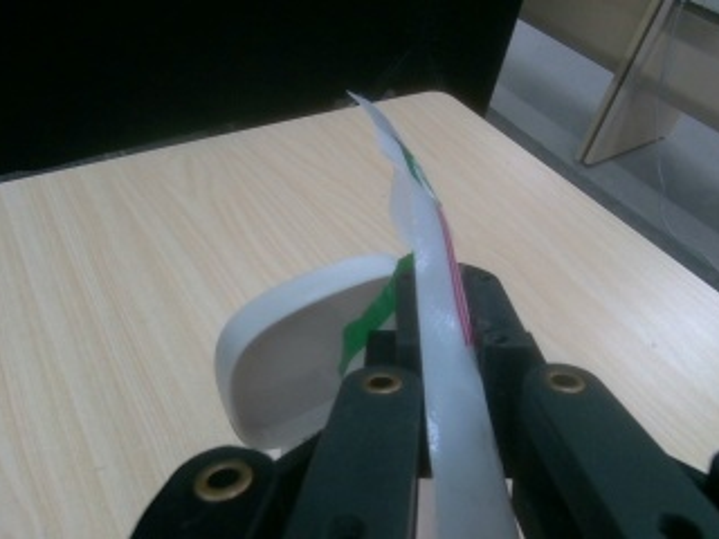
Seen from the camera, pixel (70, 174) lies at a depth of 44 centimetres.
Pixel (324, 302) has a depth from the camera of 14 centimetres.
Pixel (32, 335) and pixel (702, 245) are 179 centimetres apart.
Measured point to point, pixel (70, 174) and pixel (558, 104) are 205 centimetres apart.
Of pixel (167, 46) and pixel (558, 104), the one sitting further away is pixel (558, 104).
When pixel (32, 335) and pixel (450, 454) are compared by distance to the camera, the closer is pixel (450, 454).
